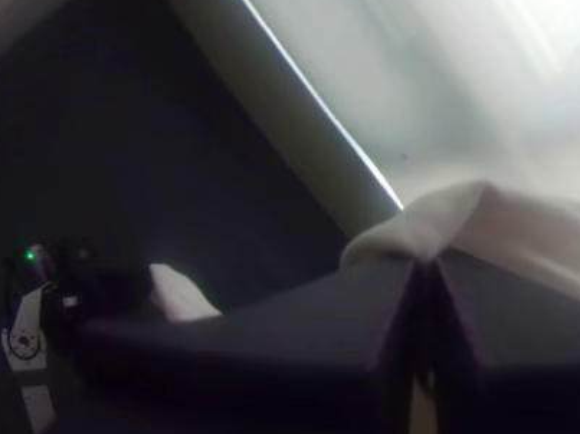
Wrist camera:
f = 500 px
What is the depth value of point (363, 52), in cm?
112.4cm
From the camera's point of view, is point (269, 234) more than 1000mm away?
Yes
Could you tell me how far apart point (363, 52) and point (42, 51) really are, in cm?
133.1cm
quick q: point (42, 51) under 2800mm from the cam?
Yes
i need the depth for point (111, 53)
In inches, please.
70.1in
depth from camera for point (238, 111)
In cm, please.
192.2cm
